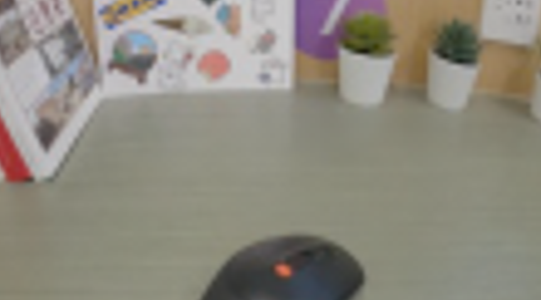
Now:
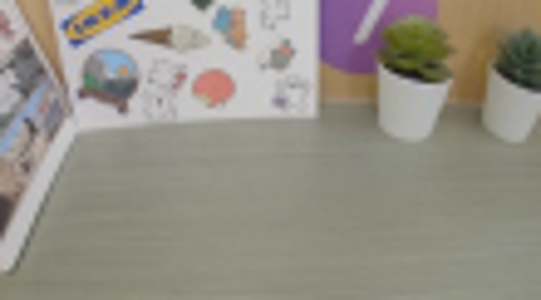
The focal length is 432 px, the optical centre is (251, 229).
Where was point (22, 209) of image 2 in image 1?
[62, 136]
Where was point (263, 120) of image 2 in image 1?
[250, 91]
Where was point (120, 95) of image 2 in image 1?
[141, 68]
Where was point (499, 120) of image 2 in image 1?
[439, 93]
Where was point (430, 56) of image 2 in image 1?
[377, 38]
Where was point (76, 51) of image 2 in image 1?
[109, 32]
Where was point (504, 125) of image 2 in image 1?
[443, 96]
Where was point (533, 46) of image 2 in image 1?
[462, 31]
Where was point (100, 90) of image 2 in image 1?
[125, 64]
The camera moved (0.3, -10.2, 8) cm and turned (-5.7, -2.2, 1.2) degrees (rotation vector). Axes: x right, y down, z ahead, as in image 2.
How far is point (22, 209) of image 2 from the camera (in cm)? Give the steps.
In image 1: (62, 136)
Lens distortion: too large to triangulate
Estimated depth ≈ 27.5 cm
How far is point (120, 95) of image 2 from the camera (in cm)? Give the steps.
In image 1: (141, 68)
Lens distortion: too large to triangulate
Estimated depth ≈ 34.2 cm
